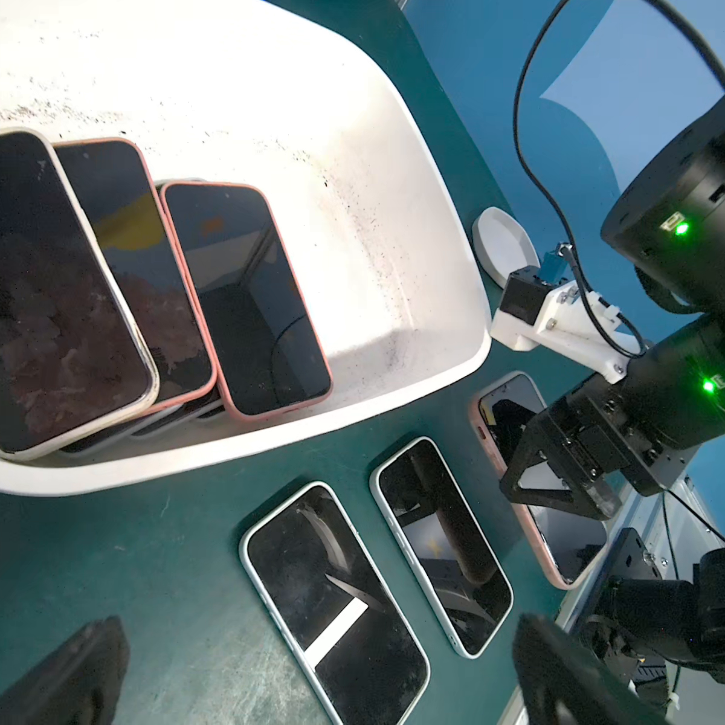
From the fingertips, the distance to the pink-cased phone at column 182, row 182 comes to 25 cm.
